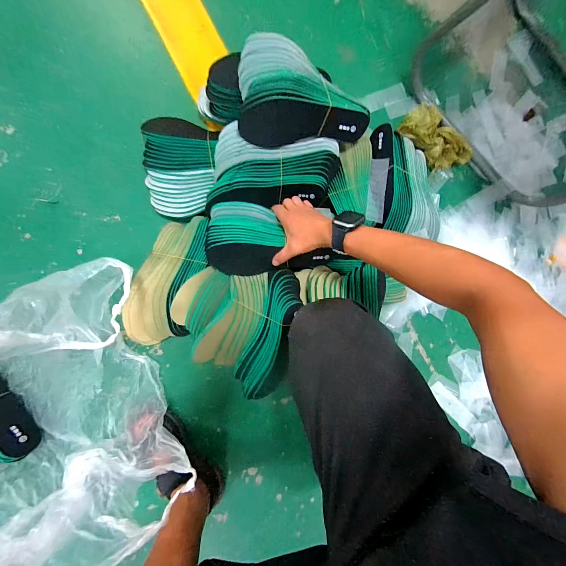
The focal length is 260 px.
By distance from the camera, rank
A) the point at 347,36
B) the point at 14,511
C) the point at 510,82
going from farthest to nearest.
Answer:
1. the point at 510,82
2. the point at 347,36
3. the point at 14,511

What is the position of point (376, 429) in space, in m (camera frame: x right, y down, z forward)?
(0.113, 0.178, 0.319)

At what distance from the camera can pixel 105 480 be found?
16.50 inches

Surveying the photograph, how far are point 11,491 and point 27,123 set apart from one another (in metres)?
0.767

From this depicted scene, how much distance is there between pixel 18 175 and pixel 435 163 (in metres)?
0.981

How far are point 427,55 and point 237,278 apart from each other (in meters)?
0.820

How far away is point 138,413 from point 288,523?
1.484ft

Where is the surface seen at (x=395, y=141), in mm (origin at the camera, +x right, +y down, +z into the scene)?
(272, -342, 631)

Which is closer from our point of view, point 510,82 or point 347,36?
point 347,36

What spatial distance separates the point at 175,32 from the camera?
24.27 inches

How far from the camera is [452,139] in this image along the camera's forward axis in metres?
0.664

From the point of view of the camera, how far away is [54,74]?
579 mm

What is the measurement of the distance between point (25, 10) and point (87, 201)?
42.0cm

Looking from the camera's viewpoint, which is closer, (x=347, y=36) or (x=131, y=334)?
(x=131, y=334)

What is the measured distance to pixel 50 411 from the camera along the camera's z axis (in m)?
0.532

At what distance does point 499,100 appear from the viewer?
76.9cm

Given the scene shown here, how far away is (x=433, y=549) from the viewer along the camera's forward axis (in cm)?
25.4

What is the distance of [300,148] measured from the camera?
0.552m

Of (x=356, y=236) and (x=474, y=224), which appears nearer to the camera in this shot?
(x=356, y=236)

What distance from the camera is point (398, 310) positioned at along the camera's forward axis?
66.2 centimetres

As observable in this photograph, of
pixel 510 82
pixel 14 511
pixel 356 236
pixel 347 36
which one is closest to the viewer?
pixel 356 236

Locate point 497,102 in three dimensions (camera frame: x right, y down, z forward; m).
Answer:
(0.631, -0.530, 0.769)

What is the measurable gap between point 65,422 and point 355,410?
1.848ft
